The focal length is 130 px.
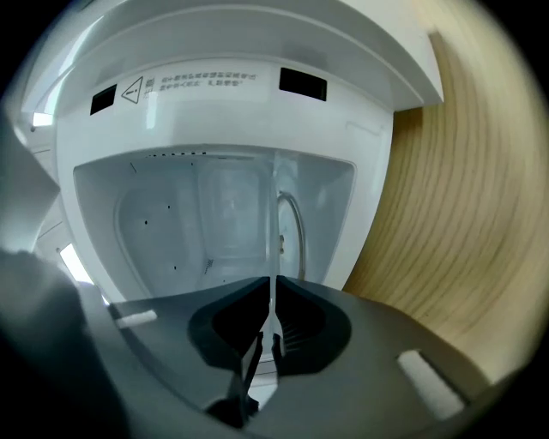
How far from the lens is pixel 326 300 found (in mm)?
66

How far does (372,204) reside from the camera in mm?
69

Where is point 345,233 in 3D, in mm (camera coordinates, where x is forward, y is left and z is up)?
(74, -43, -10)

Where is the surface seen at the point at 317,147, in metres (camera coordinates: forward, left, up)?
(0.052, -0.019, 0.031)

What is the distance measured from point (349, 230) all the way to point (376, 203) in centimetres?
2.4

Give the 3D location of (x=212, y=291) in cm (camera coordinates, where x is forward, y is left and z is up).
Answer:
(7.2, 4.0, -4.8)

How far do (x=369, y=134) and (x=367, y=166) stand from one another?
18 mm

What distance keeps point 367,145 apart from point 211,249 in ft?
1.264

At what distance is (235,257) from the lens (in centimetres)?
35.7

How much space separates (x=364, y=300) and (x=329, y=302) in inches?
0.94

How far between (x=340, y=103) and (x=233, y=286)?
12.4cm

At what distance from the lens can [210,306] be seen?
57 millimetres

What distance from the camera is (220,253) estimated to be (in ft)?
1.137

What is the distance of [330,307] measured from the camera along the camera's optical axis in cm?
6.0

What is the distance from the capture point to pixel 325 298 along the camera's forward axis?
0.223ft

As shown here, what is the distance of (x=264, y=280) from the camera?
0.309 feet

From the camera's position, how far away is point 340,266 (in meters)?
0.085
